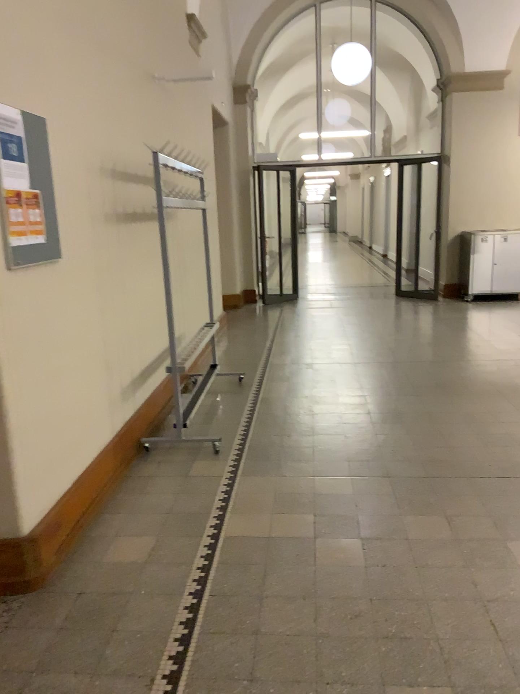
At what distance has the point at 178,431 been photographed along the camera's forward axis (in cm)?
370

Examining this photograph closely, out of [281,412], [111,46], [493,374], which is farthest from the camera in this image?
[493,374]

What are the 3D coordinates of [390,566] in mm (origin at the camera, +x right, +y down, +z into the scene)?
(522, 904, 2301)

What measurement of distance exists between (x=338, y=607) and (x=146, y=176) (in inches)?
116

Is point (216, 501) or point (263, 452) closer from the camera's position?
point (216, 501)

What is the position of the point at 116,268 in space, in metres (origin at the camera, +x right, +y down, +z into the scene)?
(-0.83, -0.41, 3.35)

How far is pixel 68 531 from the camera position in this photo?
2.51 metres

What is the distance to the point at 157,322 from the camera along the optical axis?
431 centimetres

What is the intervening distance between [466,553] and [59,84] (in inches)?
105

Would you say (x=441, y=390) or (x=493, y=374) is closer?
(x=441, y=390)

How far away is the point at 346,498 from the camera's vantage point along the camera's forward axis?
286 centimetres

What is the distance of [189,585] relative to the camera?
223 cm

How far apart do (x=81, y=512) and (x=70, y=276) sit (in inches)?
43.0

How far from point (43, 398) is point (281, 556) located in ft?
3.89

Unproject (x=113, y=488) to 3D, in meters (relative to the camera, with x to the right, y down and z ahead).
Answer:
(-0.77, 0.79, 3.07)

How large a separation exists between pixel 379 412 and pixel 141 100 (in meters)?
2.67

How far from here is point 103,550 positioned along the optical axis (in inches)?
98.3

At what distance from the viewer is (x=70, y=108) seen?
8.86ft

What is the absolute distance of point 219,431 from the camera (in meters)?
3.81

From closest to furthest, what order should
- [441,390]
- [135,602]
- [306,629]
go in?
[306,629] → [135,602] → [441,390]

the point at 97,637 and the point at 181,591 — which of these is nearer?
the point at 97,637

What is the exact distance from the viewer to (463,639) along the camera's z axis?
1904 millimetres

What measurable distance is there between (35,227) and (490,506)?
7.76ft
